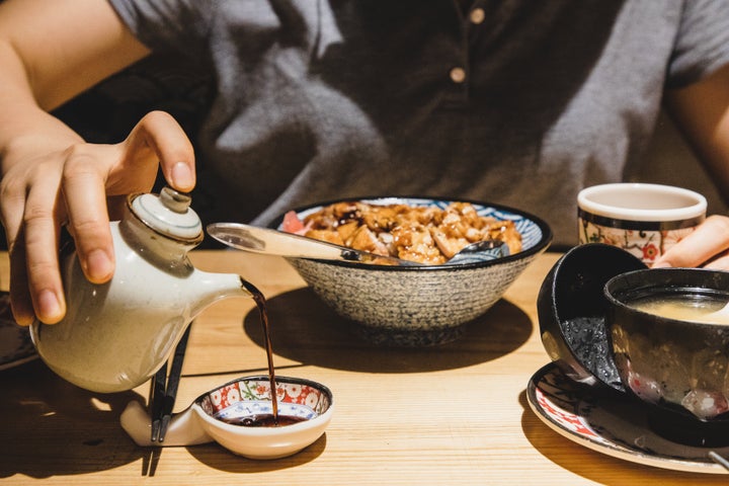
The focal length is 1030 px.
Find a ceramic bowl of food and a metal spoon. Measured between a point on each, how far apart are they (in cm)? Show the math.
Ceramic bowl of food: pixel (414, 287), depth ≈ 62.8 cm
Metal spoon: pixel (331, 249), depth ≈ 65.6 cm
Difference across the image ≈ 5.6 cm
Depth difference = 65.6 - 62.8 = 2.8 cm
Distance = √(difference across the image² + depth difference²) = √(5.6² + 2.8²) = 6.3 cm
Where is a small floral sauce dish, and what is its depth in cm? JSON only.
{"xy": [240, 417], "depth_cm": 56.5}
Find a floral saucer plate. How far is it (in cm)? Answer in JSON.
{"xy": [610, 424], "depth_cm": 56.0}
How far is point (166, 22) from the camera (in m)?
0.909
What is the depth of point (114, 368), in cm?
52.7
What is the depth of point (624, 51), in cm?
93.6
